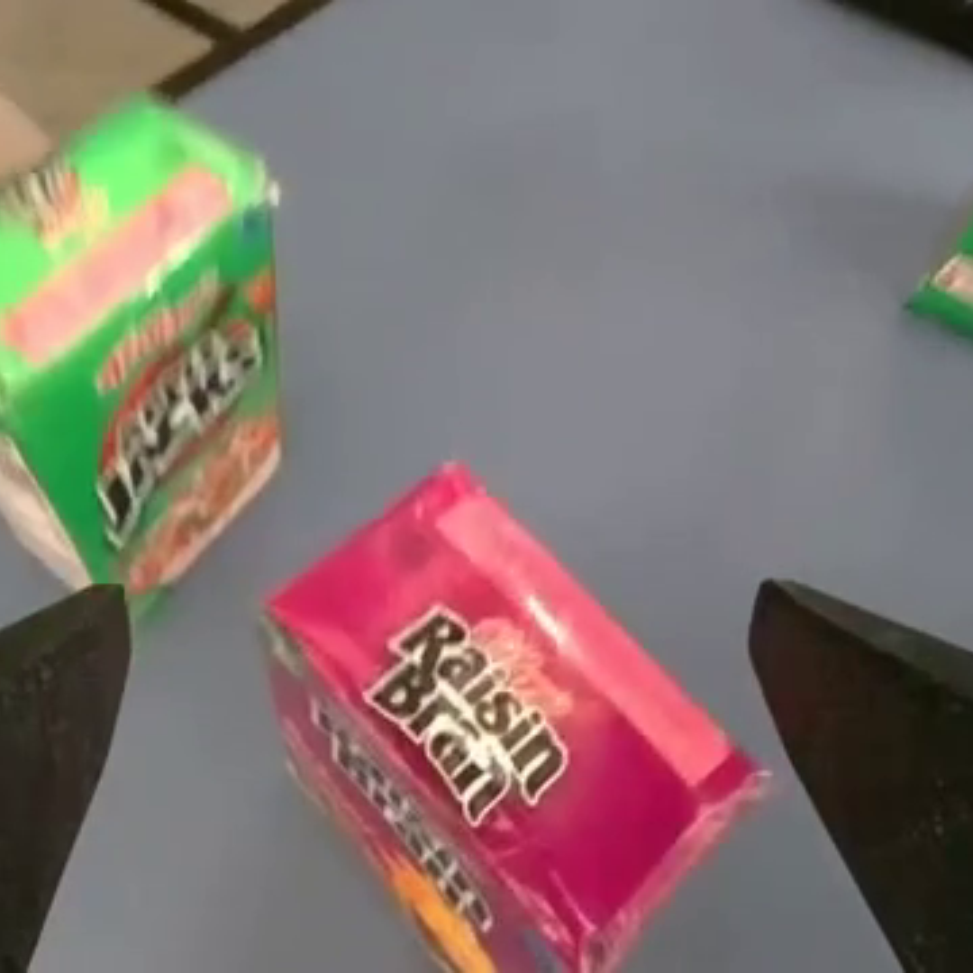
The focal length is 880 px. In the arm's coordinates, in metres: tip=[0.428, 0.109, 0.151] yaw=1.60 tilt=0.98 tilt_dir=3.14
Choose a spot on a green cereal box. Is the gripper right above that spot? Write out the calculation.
Green cereal box: pixel (74, 306)
Spot straight below the gripper: (442, 700)
Gap right in the image ≈ -0.066 m
Gap up in the image ≈ 0.073 m
Image right, in the arm's axes = (cos(yaw), sin(yaw)) = (cos(1.60), sin(1.60)) = (-0.029, 1.000)
Image up, in the arm's axes = (-sin(yaw), cos(yaw)) = (-1.000, -0.029)
Move = gap right · image right + gap up · image up = -0.066 · (-0.029, 1.000) + 0.073 · (-1.000, -0.029) = (-0.071, -0.068) m
Target = tip + move = (0.428, 0.109) + (-0.071, -0.068) = (0.357, 0.041) m
Length of the move = √((-0.071)² + (-0.068)²) = 0.098 m
Lined up (within 0.02 m)? 0.098 ≥ 0.02, so no
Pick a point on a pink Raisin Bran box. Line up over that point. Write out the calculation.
Pink Raisin Bran box: pixel (531, 782)
Spot straight below the gripper: (442, 700)
Gap right in the image ≈ 0.013 m
Gap up in the image ≈ -0.011 m
Image right, in the arm's axes = (cos(yaw), sin(yaw)) = (cos(1.60), sin(1.60)) = (-0.029, 1.000)
Image up, in the arm's axes = (-sin(yaw), cos(yaw)) = (-1.000, -0.029)
Move = gap right · image right + gap up · image up = 0.013 · (-0.029, 1.000) + (-0.011) · (-1.000, -0.029) = (0.011, 0.013) m
Target = tip + move = (0.428, 0.109) + (0.011, 0.013) = (0.439, 0.122) m
Length of the move = √(0.011² + 0.013²) = 0.017 m
Lined up before moving (within 0.02 m)? 0.017 < 0.02, so yes
